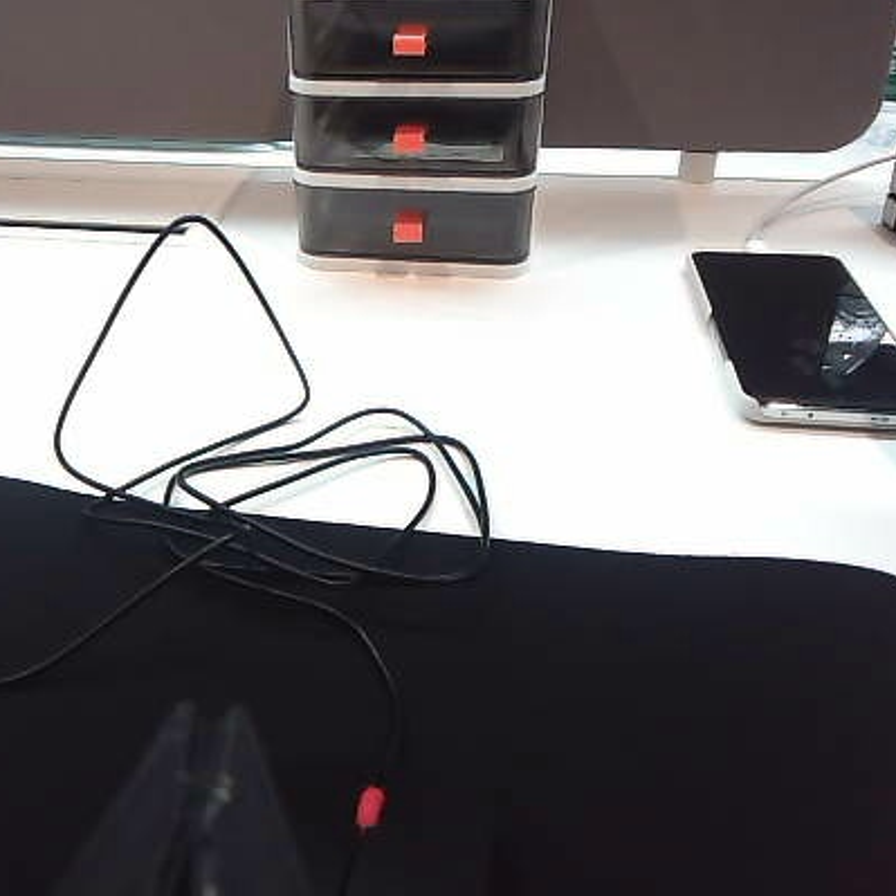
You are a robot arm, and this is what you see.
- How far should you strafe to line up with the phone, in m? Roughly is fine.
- 0.23 m to the right.
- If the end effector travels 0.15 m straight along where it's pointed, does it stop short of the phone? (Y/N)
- Y.
